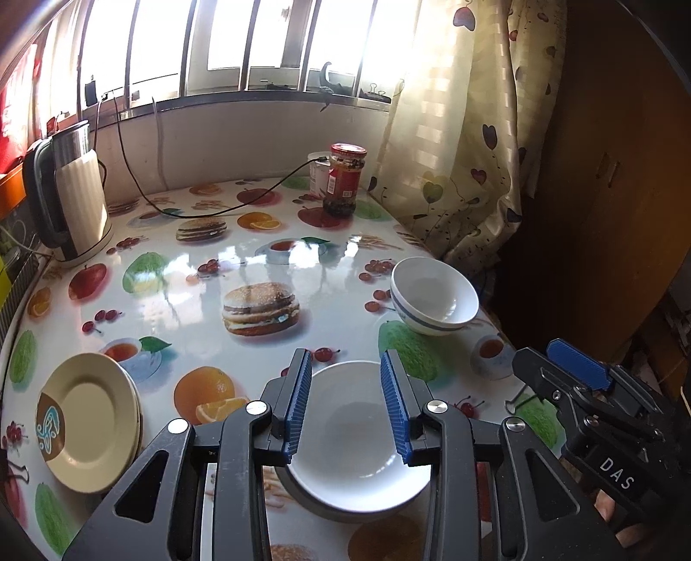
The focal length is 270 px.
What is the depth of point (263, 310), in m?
0.308
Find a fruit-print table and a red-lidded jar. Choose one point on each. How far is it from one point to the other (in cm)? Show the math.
Fruit-print table: pixel (259, 263), depth ≈ 36.8 cm
Red-lidded jar: pixel (346, 179), depth ≈ 45.2 cm
Gap in the image plane ≈ 20.5 cm
Depth gap = 45.2 - 36.8 = 8.4 cm
Straight-line distance = sqrt(gap in the image plane^2 + depth gap^2) = sqrt(20.5^2 + 8.4^2) = 22.2 cm
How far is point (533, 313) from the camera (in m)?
0.811
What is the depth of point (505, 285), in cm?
88.9
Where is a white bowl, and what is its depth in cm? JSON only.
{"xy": [354, 436], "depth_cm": 17.6}
